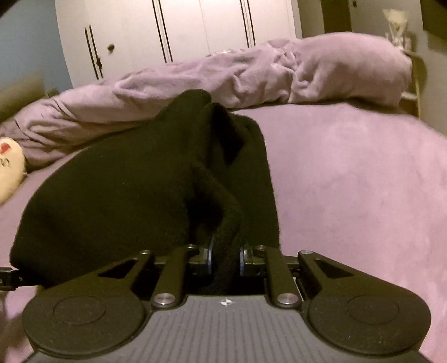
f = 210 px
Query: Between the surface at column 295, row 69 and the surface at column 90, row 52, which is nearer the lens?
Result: For the surface at column 90, row 52 versus the surface at column 295, row 69, closer to the camera is the surface at column 295, row 69.
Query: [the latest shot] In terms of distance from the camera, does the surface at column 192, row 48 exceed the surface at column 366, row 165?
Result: yes
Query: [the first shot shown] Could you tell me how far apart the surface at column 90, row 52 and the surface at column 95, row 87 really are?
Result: From the surface at column 90, row 52 to the surface at column 95, row 87 it is 74.3 inches.
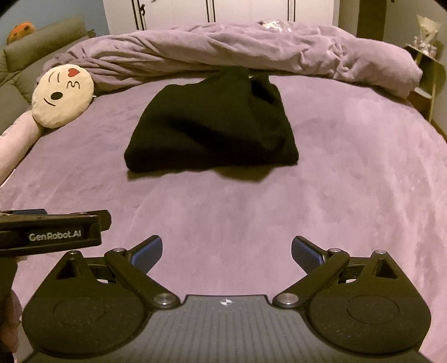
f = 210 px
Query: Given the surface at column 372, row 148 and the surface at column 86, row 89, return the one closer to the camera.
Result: Weighing the surface at column 372, row 148 against the surface at column 86, row 89 for camera distance, the nearer is the surface at column 372, row 148.
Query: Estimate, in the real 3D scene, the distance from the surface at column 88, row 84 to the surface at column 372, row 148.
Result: The surface at column 88, row 84 and the surface at column 372, row 148 sit about 37.0 inches from each other.
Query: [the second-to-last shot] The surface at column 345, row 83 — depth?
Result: The distance between the lens and the surface at column 345, row 83 is 14.4 inches.
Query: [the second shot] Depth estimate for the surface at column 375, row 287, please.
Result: The z-distance from the camera to the surface at column 375, row 287 is 2.0 inches.
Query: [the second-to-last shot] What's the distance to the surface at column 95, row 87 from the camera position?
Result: The depth at the surface at column 95, row 87 is 18.0 inches.
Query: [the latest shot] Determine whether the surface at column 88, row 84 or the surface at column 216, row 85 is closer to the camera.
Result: Measured from the camera, the closer of the surface at column 88, row 84 and the surface at column 216, row 85 is the surface at column 216, row 85.
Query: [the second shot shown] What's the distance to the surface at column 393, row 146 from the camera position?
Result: The camera sees the surface at column 393, row 146 at a depth of 13.7 inches.
